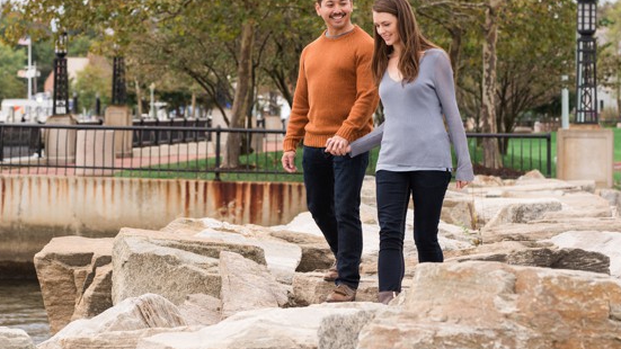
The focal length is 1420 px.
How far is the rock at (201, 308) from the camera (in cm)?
1022.7
